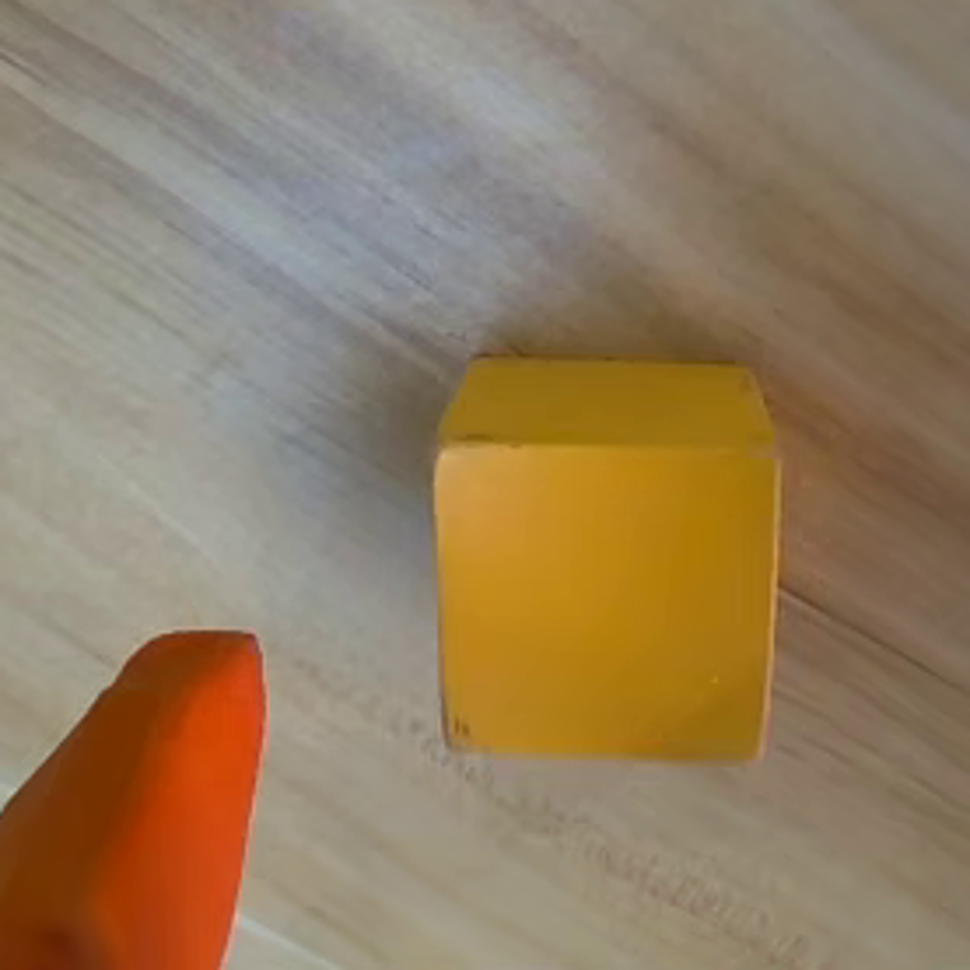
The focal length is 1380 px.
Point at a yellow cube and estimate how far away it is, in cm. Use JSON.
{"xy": [607, 551], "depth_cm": 15.4}
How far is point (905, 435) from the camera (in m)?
0.190
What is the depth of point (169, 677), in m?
0.127
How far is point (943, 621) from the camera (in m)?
0.201
